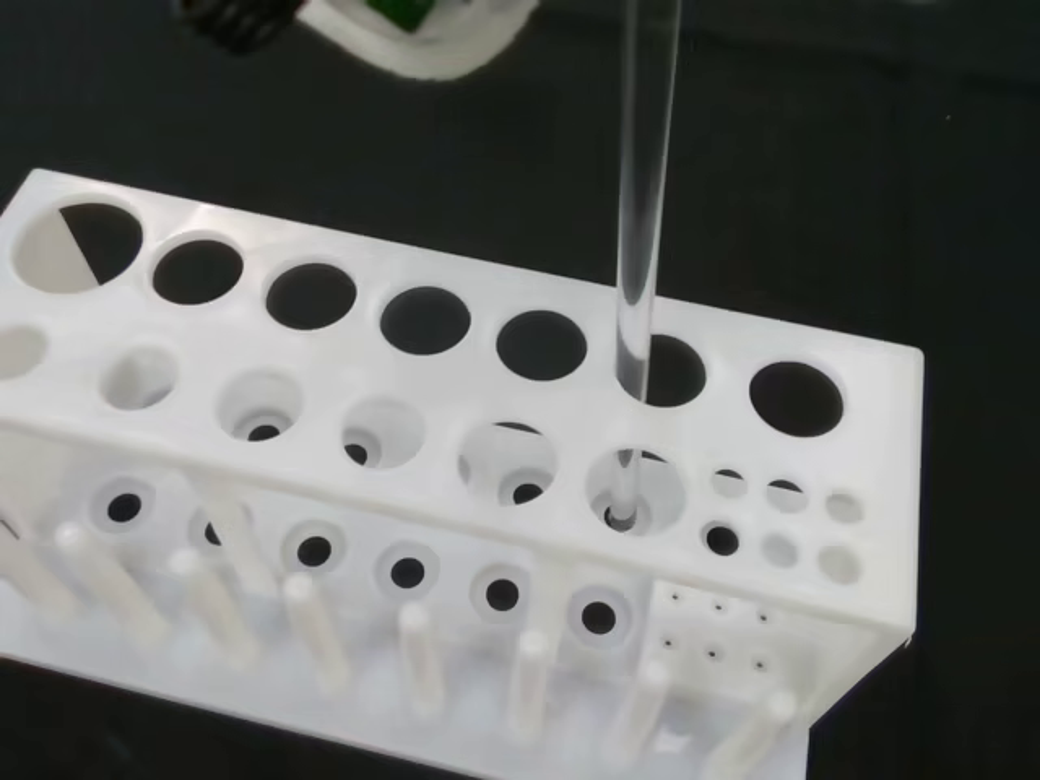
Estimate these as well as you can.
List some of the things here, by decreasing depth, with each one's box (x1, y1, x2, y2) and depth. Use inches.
- white plastic test tube rack: [0, 171, 923, 780]; 8.3 in
- clear glass tube: [606, 0, 681, 531]; 6.1 in

